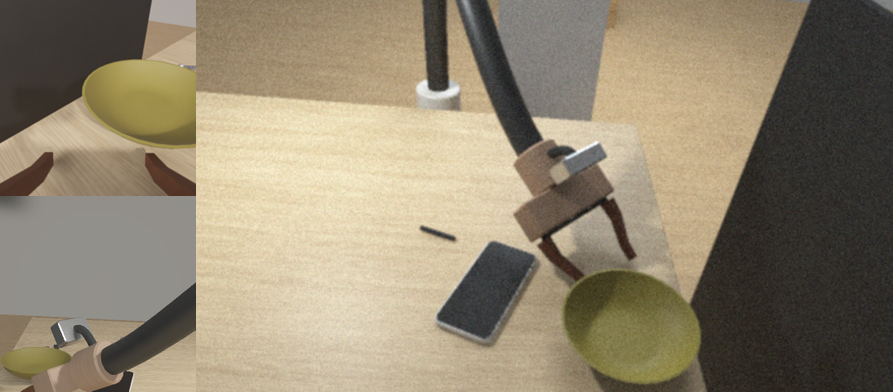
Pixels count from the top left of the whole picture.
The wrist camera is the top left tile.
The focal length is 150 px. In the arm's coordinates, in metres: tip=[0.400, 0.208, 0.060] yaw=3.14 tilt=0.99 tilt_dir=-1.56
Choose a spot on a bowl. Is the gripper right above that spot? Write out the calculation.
Bowl: at (158, 104)
Spot straight below the gripper: (99, 163)
Error right in the image ≈ 0.080 m
Error up in the image ≈ 0.080 m
Image right, in the arm's axes = (cos(yaw), sin(yaw)) = (cos(3.14), sin(3.14)) = (-1.000, 0.002)
Image up, in the arm's axes = (-sin(yaw), cos(yaw)) = (-0.002, -1.000)
Move = error right · image right + error up · image up = 0.080 · (-1.000, 0.002) + 0.080 · (-0.002, -1.000) = (-0.080, -0.080) m
New position = tip + move = (0.400, 0.208) + (-0.080, -0.080) = (0.320, 0.128) m
Length of the move = √((-0.080)² + (-0.080)²) = 0.113 m
Lined up (within 0.02 m)? 0.113 ≥ 0.02, so no
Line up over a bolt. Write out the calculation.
Bolt: at (192, 67)
Spot straight below the gripper: (99, 163)
Error right in the image ≈ 0.170 m
Error up in the image ≈ 0.179 m
Image right, in the arm's axes = (cos(yaw), sin(yaw)) = (cos(3.14), sin(3.14)) = (-1.000, 0.002)
Image up, in the arm's axes = (-sin(yaw), cos(yaw)) = (-0.002, -1.000)
Move = error right · image right + error up · image up = 0.170 · (-1.000, 0.002) + 0.179 · (-0.002, -1.000) = (-0.170, -0.179) m
New position = tip + move = (0.400, 0.208) + (-0.170, -0.179) = (0.230, 0.029) m
Length of the move = √((-0.170)² + (-0.179)²) = 0.247 m
Lined up before the move (within 0.02 m)? 0.247 ≥ 0.02, so no
